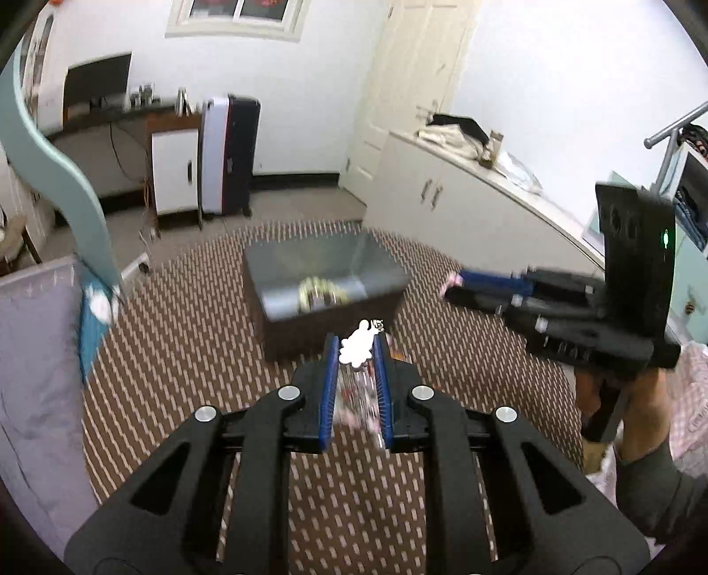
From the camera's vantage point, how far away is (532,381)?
265 mm

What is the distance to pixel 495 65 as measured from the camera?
3.496ft

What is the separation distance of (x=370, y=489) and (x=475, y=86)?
1.79 metres

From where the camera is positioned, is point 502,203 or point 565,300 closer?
point 565,300

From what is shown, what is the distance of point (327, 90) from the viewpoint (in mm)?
1866

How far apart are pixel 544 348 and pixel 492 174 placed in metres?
1.17

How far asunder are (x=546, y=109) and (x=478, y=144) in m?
0.46

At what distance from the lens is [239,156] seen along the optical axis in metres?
1.39

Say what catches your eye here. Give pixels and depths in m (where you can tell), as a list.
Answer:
- blurred bracelet (355, 399)
- pale charm (357, 346): 0.125 m

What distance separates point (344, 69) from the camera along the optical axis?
1.79 m

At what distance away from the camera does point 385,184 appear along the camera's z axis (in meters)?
1.38

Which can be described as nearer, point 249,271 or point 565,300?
point 565,300

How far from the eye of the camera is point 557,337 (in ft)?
0.35

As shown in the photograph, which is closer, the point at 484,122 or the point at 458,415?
the point at 458,415

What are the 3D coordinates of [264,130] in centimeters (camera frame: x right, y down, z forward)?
(-70.5, -111.6, 182.7)

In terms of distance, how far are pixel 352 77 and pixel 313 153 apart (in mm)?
763

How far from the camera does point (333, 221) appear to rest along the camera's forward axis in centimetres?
191.6

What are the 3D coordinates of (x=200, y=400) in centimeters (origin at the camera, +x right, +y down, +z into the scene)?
(-12.2, 10.0, 17.5)
